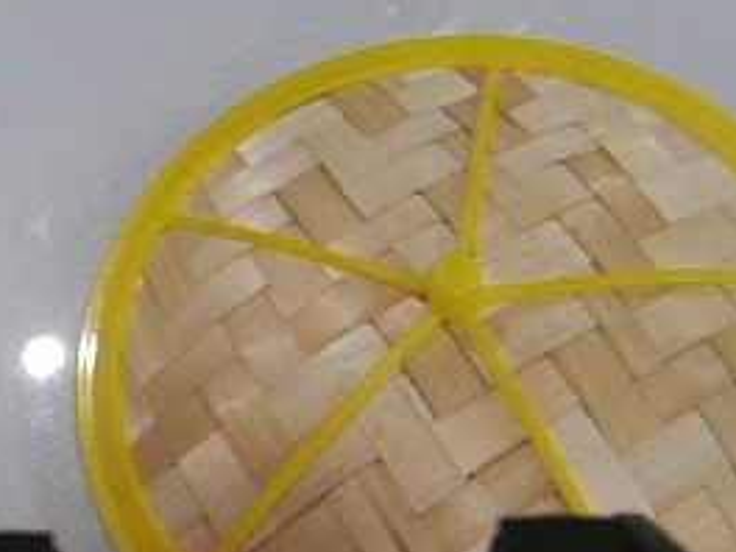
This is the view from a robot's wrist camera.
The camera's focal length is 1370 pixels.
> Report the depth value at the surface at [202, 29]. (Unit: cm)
48.4 cm.
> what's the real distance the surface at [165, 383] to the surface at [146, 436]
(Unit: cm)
1.6 cm.
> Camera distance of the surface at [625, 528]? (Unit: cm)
10.5 cm.
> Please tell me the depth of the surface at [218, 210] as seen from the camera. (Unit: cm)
41.2 cm.
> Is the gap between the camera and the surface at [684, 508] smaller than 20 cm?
No.
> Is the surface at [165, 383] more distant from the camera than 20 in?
No.
